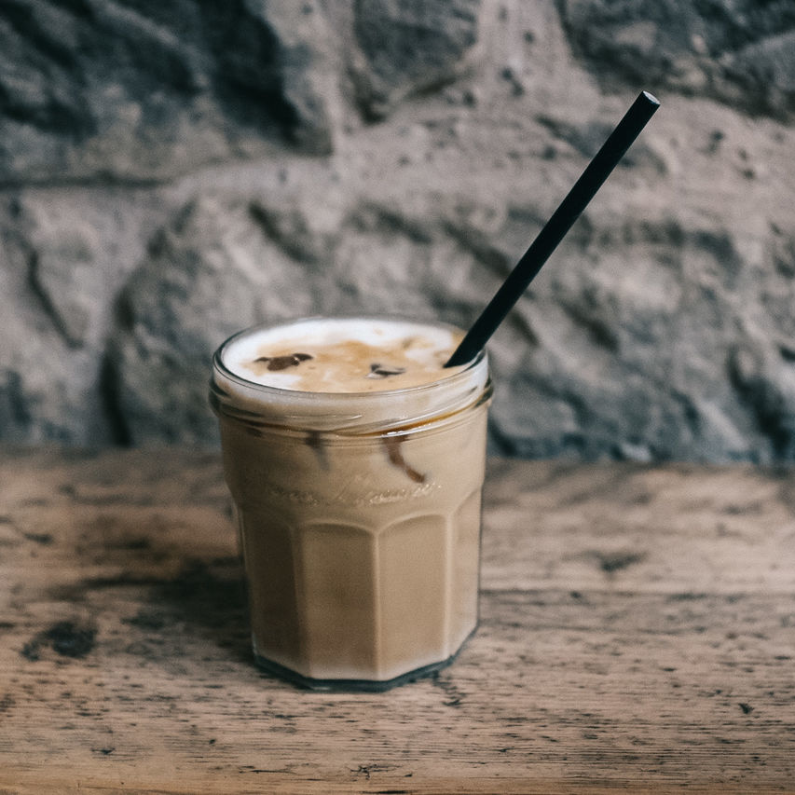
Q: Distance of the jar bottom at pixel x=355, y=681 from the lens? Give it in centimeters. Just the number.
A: 36.6
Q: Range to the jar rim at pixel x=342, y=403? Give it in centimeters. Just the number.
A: 34.0
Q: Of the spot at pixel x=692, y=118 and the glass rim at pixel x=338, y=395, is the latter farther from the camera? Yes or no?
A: No
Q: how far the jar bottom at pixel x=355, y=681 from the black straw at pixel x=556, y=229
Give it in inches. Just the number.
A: 5.8
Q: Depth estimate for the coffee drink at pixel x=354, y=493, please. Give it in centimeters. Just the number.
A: 35.0
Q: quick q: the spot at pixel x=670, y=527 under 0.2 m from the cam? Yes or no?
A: No
